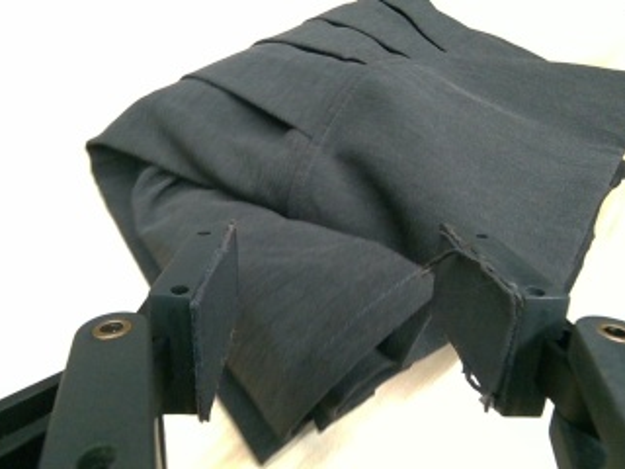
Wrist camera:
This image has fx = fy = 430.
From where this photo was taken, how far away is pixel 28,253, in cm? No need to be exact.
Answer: 19 cm
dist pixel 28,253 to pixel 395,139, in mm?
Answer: 175 mm
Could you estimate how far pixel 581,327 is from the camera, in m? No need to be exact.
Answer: 0.07 m
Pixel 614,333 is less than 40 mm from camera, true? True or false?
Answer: False
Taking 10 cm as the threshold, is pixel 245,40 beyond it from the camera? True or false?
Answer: True
